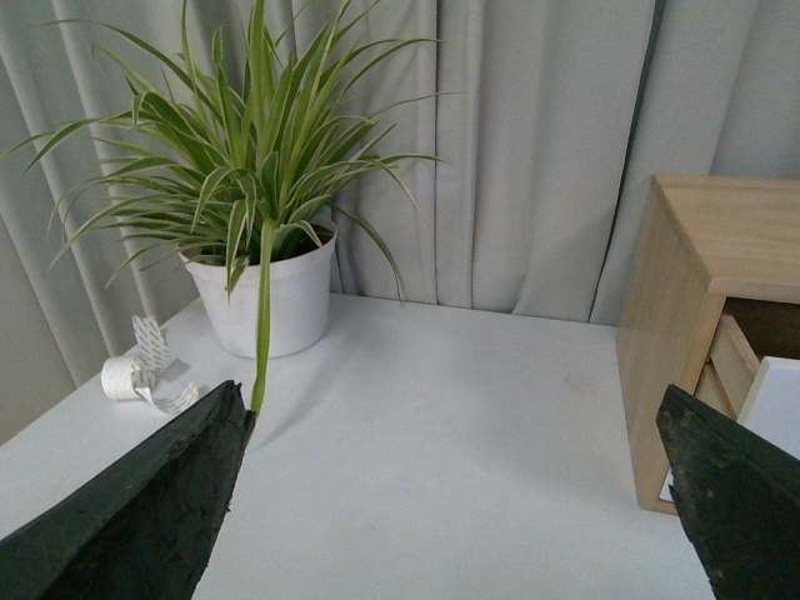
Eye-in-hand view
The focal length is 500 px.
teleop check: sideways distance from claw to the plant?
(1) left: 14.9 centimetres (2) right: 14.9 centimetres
(1)

